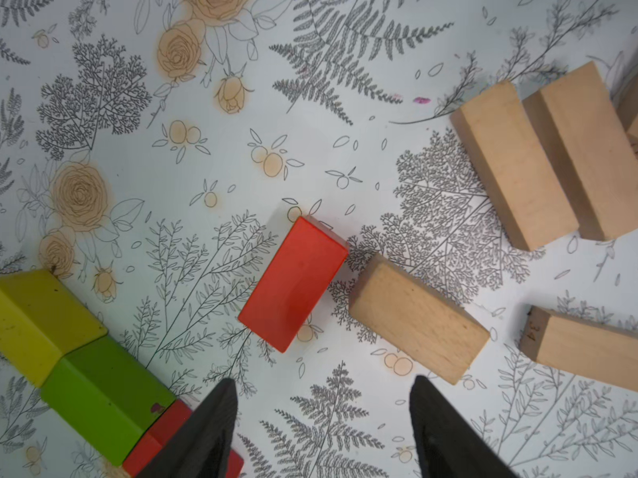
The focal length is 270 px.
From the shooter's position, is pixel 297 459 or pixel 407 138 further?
pixel 297 459

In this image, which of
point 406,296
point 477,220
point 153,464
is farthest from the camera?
point 477,220

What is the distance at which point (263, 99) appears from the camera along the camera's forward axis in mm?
152

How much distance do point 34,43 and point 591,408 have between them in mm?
382

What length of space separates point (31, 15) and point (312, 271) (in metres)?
0.228

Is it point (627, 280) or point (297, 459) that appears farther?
point (297, 459)

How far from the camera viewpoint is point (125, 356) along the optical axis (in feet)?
0.564

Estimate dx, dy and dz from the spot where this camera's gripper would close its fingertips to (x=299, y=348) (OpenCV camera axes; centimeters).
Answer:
(-1.2, 1.3, 6.8)

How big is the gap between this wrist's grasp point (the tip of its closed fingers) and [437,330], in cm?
6.2

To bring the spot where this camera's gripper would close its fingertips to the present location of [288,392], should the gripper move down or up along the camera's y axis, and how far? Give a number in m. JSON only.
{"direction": "down", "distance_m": 0.039}

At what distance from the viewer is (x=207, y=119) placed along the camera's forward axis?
15.7 cm

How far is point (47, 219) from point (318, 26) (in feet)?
0.670

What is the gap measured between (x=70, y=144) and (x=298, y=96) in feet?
0.486

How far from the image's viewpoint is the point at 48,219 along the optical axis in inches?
6.93

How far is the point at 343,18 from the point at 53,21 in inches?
6.97

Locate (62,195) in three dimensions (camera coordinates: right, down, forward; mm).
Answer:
(-166, -26, 173)

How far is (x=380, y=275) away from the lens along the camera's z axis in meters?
0.125

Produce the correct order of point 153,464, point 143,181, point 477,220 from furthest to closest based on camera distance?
point 143,181, point 477,220, point 153,464

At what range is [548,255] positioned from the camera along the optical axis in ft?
0.466

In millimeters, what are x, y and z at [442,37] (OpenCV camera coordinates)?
(64, -98, 138)

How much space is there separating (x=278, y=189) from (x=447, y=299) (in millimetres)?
109

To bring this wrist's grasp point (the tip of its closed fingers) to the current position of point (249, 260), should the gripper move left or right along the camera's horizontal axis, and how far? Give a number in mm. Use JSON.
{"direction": "left", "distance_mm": 42}

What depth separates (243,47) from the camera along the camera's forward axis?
151 mm

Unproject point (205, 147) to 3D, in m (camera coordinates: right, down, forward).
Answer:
(-0.067, -0.051, 0.159)

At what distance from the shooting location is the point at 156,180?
0.164 meters

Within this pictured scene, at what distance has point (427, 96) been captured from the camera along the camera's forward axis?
14.2 centimetres

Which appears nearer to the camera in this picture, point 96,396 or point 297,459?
point 96,396
